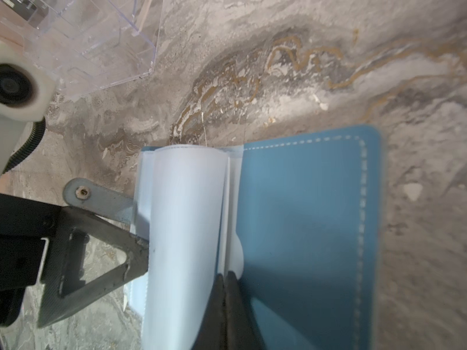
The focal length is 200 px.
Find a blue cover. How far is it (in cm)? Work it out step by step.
Pixel: (323, 166)
Edges: (239, 236), (377, 238)
Span in pixels = sqrt((377 - 239)^2 + (238 - 236)^2) = 138 px
True span ≈ 6.0 cm
Depth = focal length * true span / span in pixels = 200 * 6.0 / 138 = 8.7 cm
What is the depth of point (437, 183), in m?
0.069
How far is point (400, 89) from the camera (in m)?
0.077
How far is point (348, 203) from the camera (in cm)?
8.2
